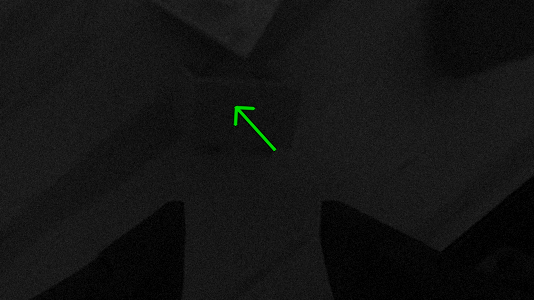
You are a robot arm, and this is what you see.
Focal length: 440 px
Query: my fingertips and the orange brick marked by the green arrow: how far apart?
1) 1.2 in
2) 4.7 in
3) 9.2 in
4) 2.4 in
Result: 1)
